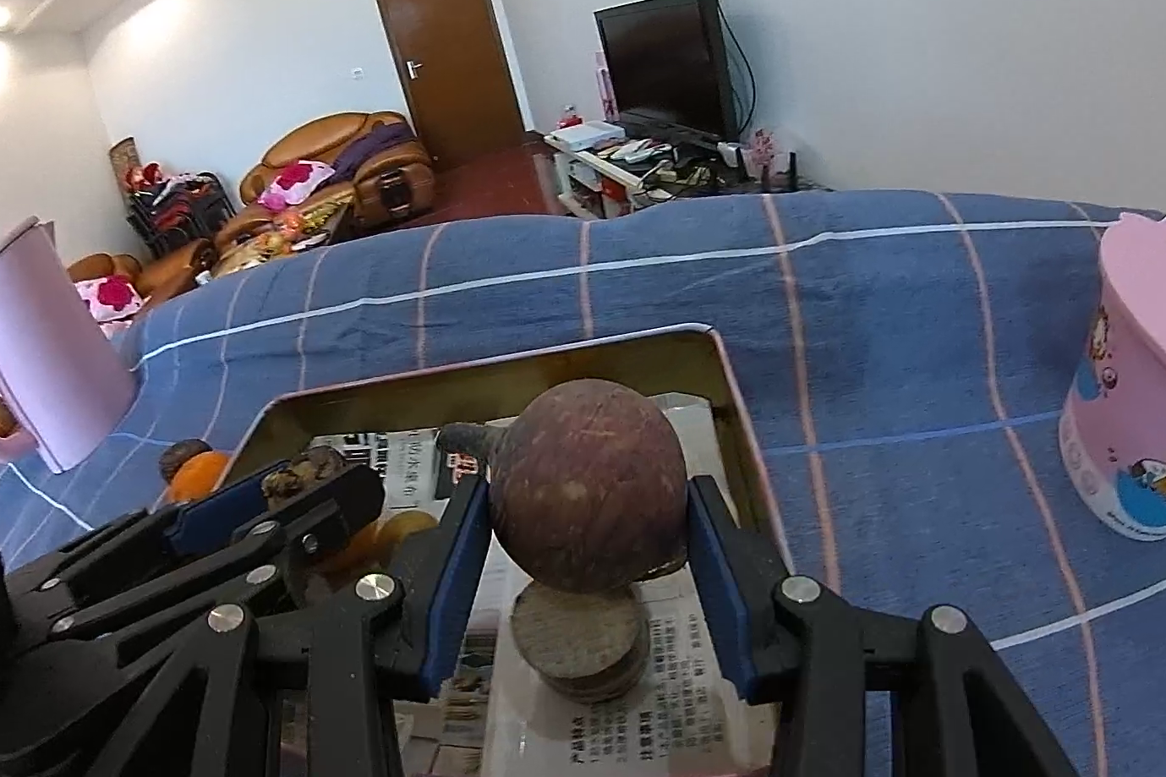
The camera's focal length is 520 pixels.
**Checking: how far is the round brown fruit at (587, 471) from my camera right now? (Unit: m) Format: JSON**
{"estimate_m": 0.097}

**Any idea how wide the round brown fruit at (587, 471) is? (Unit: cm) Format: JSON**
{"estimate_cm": 4.0}

